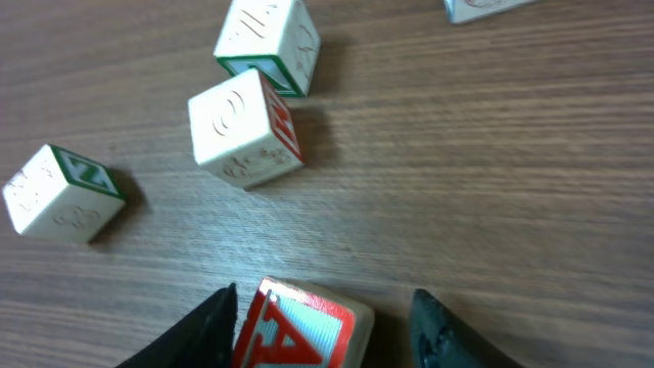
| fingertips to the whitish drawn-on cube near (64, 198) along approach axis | 5 cm |
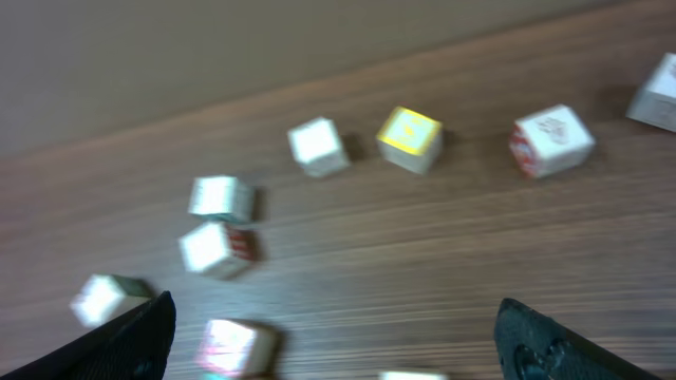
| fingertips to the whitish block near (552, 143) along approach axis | 13 cm |
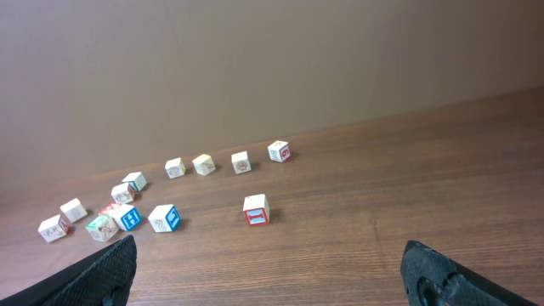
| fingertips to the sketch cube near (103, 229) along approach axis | 27 cm |
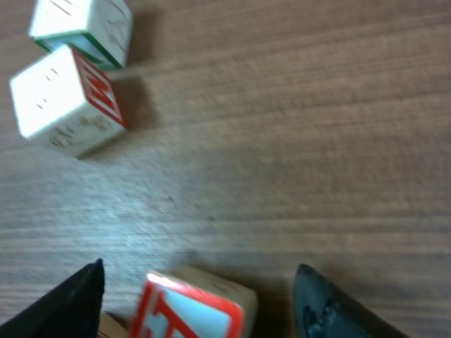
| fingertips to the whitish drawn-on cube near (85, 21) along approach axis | 7 cm |
